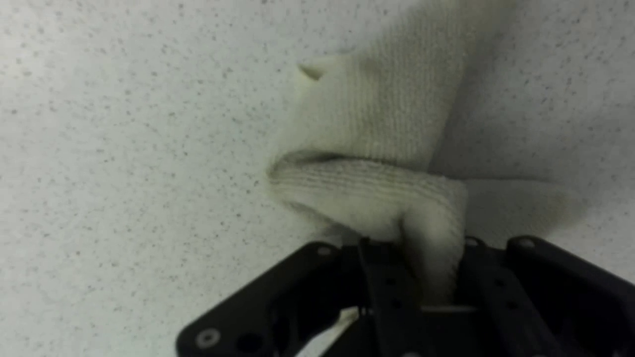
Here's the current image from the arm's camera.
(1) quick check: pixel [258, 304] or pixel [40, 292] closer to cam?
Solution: pixel [258, 304]
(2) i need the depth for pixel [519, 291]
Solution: 0.093 m
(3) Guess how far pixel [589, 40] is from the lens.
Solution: 0.167 m
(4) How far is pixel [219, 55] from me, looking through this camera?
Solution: 0.157 m
